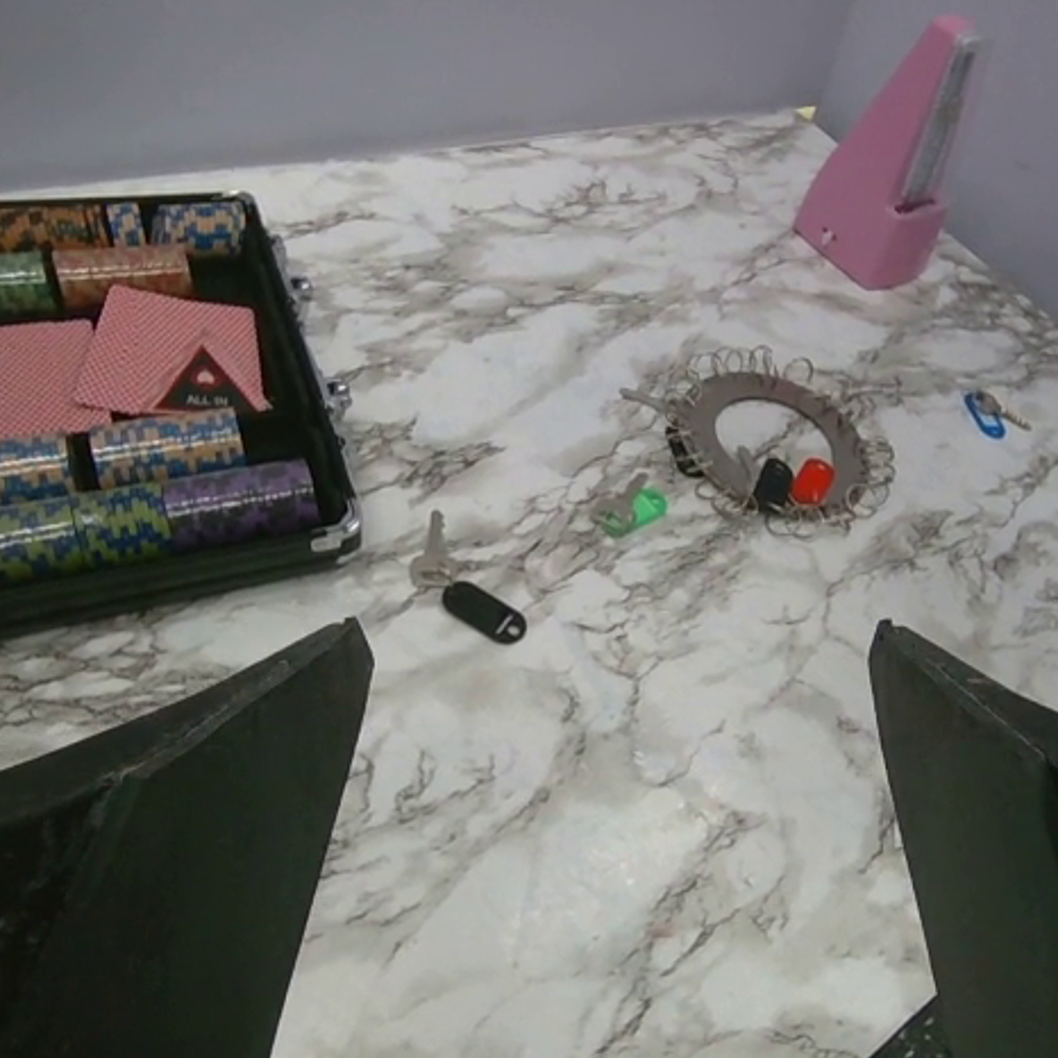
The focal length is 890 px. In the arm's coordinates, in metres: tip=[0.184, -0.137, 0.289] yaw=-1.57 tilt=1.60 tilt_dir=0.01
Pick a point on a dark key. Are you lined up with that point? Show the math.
Dark key: at (480, 609)
Where the gripper would land if it went straight down: (475, 1029)
Offset right in the image ≈ -0.024 m
Offset up in the image ≈ 0.197 m
Image right, in the arm's axes = (cos(yaw), sin(yaw)) = (cos(-1.57), sin(-1.57)) = (0.001, -1.000)
Image up, in the arm's axes = (-sin(yaw), cos(yaw)) = (1.000, 0.001)
Move = offset right × image right + offset up × image up = -0.024 × (0.001, -1.000) + 0.197 × (1.000, 0.001) = (0.197, 0.024) m
Goal = tip + move = (0.184, -0.137) + (0.197, 0.024) = (0.381, -0.113) m
Distance to move = √(0.197² + 0.024²) = 0.198 m
Lined up (within 0.02 m)? 0.198 ≥ 0.02, so no
